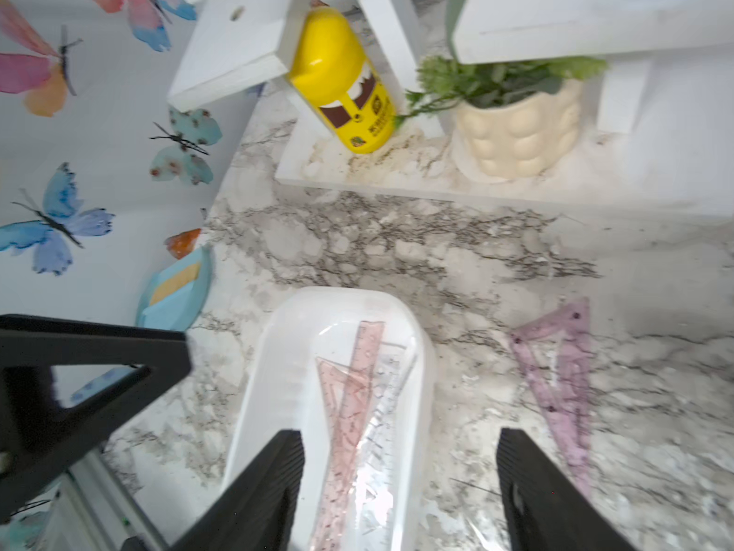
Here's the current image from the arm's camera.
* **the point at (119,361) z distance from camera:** 13 cm.
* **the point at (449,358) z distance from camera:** 27 cm.
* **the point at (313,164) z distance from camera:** 41 cm.
